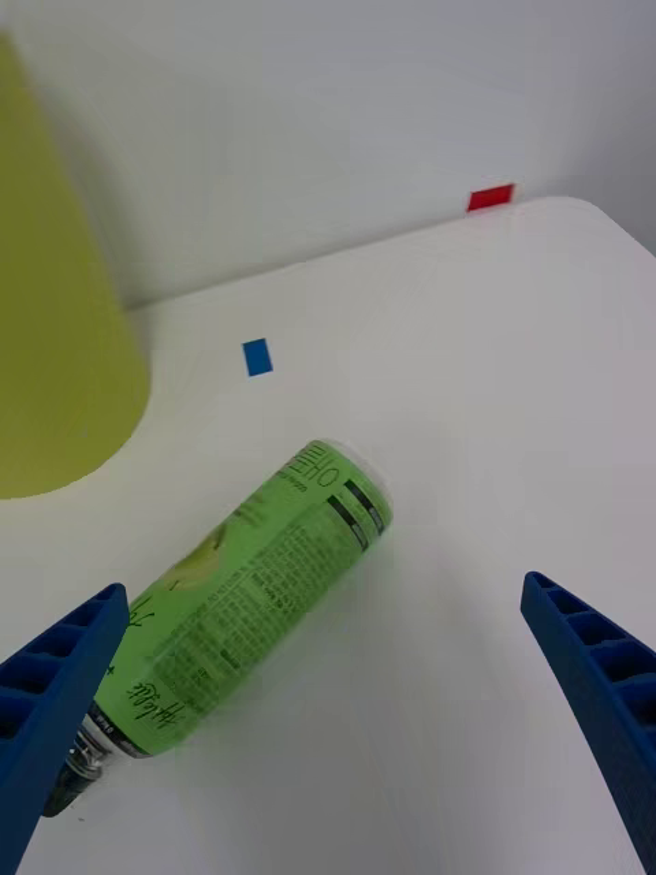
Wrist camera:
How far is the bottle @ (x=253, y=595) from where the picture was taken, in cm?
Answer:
Around 24.4 cm.
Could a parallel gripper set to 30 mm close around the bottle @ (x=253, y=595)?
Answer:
Nope.
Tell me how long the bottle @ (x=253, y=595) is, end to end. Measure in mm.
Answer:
Around 185 mm.
